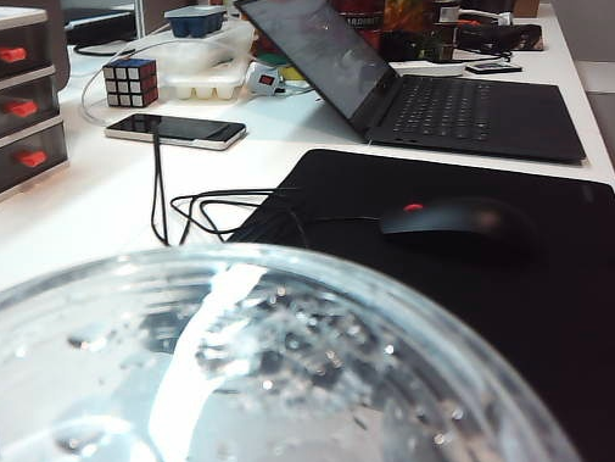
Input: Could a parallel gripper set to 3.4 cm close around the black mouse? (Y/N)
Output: N
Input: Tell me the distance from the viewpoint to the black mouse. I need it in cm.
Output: 39.2 cm
